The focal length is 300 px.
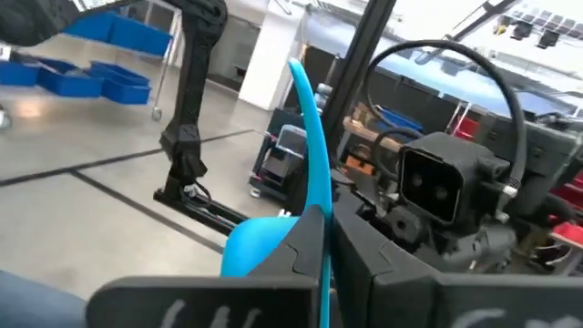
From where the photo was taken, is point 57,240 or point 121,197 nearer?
point 57,240

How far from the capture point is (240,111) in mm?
5607

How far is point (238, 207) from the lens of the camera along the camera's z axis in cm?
241.0

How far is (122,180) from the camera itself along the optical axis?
7.144 feet

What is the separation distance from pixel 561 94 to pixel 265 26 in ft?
15.460

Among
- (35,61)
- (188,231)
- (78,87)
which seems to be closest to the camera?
(188,231)

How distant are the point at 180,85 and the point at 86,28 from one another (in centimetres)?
254.6

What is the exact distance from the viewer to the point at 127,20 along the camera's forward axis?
2.704 meters

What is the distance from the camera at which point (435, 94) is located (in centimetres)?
414.7

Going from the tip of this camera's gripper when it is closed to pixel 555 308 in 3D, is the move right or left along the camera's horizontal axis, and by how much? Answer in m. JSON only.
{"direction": "right", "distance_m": 0.021}

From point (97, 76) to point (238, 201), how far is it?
1.961 metres

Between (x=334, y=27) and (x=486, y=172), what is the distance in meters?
5.355

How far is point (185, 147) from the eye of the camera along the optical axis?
1.856 ft

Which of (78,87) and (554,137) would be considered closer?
(554,137)

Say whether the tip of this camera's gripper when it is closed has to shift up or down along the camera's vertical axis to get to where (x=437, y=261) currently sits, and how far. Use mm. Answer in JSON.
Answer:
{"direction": "down", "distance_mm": 44}

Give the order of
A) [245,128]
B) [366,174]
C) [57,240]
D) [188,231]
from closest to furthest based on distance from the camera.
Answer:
[57,240] < [188,231] < [366,174] < [245,128]

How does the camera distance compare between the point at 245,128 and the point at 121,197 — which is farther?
the point at 245,128

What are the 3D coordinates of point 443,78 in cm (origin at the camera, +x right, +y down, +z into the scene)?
(221.8, -128.5, 433.8)

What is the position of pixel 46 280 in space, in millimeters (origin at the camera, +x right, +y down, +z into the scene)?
(-1051, 487, 1238)

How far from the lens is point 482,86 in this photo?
416.0 centimetres

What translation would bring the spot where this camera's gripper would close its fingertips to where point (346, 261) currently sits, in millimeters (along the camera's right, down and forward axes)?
(3, 6, -34)

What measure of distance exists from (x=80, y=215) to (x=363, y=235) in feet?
6.680

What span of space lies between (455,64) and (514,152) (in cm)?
486.9

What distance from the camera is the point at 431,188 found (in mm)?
191

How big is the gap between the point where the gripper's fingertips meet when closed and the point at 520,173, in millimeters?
165

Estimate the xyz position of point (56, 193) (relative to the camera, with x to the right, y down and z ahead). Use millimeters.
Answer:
(-1437, 170, 1763)

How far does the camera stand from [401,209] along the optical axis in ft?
0.677
